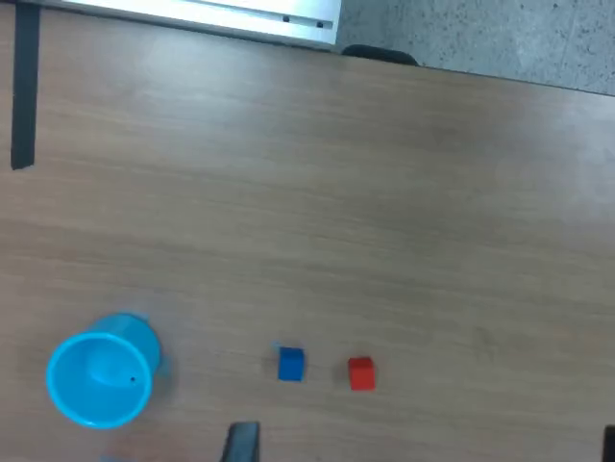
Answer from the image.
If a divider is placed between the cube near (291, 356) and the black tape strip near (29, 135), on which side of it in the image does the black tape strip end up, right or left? left
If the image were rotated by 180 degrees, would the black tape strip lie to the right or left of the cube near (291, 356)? right
